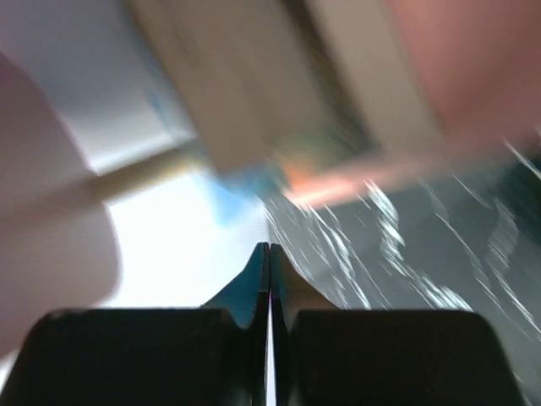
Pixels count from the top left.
Tell me the distance from the camera to the point at (50, 24). I need it in centimetres.
=> 26.2
Figure out whether the point at (319, 238) or the point at (456, 161) is nearer the camera.
=> point at (456, 161)
Please estimate how far the point at (359, 216) lies from the point at (385, 232). I need it in centimetres.
=> 3.0
